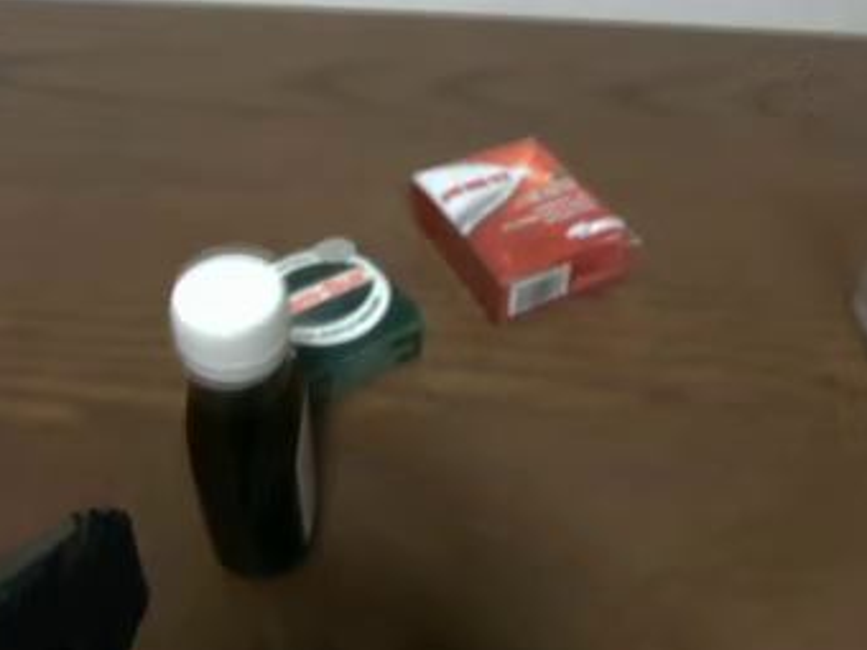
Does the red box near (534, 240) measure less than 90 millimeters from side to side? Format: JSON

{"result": true}

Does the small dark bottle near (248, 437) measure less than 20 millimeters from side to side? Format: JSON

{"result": false}

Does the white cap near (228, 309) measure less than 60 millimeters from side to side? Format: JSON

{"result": true}

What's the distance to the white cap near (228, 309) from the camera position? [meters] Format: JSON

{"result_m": 0.210}

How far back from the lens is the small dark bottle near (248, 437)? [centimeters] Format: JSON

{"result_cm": 22.3}

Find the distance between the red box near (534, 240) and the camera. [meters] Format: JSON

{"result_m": 0.365}

